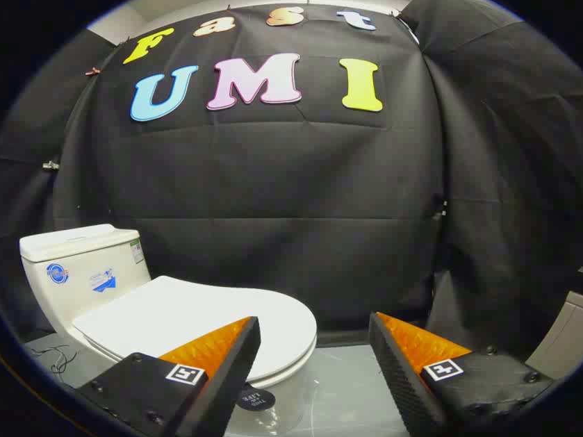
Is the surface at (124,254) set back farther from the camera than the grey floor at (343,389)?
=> No
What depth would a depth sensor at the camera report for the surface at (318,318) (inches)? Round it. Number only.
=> 32
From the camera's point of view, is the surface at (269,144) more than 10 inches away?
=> Yes
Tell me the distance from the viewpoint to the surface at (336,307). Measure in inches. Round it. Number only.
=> 32
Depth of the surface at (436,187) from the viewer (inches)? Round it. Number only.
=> 30
